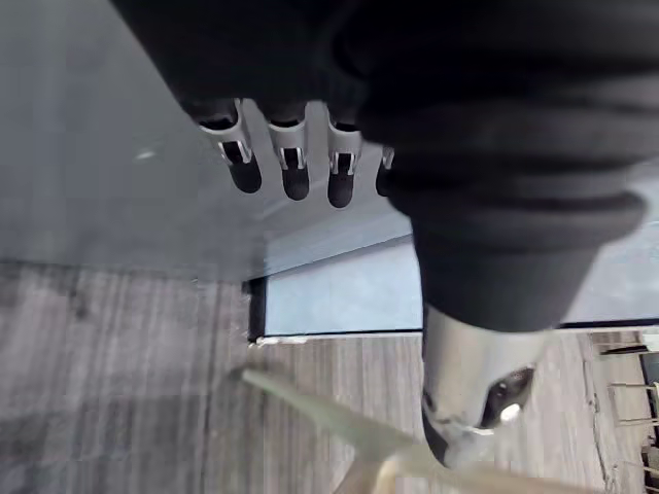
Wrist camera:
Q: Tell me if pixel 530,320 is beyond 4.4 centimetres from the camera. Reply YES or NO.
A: YES
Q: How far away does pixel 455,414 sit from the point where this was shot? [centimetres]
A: Looks like 9.8 centimetres.
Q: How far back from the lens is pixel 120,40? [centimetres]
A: It's 12.5 centimetres away.
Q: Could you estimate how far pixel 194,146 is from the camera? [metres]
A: Around 0.194 metres.
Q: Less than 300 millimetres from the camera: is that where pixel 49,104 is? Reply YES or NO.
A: YES
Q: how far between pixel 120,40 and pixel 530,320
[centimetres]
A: That's roughly 17.4 centimetres.
